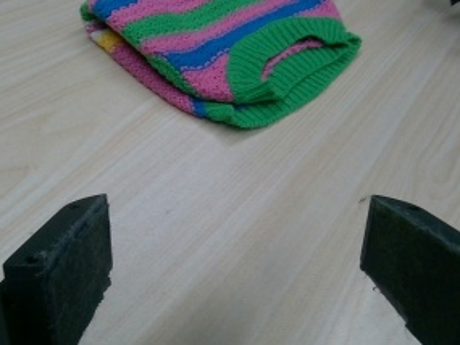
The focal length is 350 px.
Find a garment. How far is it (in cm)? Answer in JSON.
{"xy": [238, 60], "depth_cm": 21.1}
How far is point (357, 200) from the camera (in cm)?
18.5
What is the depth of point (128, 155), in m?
0.181
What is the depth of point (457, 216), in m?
0.188
